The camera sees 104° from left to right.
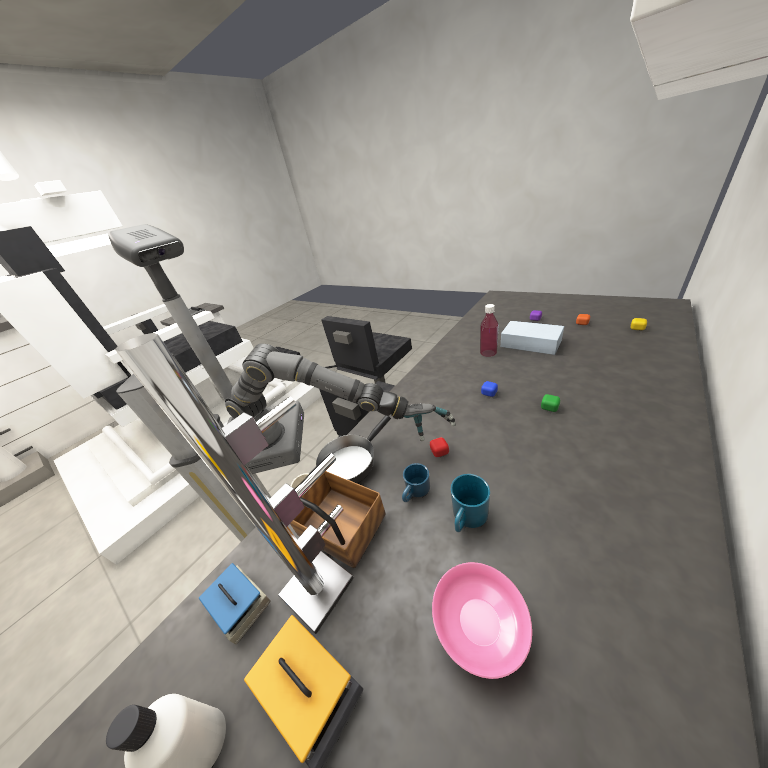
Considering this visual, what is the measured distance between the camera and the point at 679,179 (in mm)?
2585

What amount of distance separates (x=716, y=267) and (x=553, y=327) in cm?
68.6

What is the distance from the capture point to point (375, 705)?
497 mm

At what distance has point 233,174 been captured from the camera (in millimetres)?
4273

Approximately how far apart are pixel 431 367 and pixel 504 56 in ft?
11.41

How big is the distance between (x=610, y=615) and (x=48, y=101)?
535.2cm

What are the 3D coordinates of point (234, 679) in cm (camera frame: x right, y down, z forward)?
(-28.1, 55.6, 55.7)

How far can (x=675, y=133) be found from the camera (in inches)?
96.91

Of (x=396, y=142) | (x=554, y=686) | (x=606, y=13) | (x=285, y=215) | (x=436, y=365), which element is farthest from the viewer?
(x=285, y=215)

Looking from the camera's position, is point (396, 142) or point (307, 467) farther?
point (396, 142)

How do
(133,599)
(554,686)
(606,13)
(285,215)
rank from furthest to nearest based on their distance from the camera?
(285,215) → (606,13) → (133,599) → (554,686)

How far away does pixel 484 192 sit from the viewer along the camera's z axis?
137.06 inches

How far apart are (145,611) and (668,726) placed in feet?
6.75

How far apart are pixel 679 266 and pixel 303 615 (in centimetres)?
413.9

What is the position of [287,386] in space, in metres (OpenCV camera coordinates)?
(-0.867, 0.022, 2.656)

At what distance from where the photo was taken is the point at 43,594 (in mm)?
1673

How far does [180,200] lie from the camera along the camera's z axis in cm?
384.6

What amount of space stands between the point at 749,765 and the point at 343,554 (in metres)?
0.64

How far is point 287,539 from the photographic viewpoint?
20.65 inches

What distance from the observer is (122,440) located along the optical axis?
2.35m

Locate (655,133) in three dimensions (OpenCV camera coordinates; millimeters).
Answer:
(2316, -2137, 2521)

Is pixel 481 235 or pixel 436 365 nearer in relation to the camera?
pixel 436 365

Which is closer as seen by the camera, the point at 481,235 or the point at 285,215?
the point at 481,235
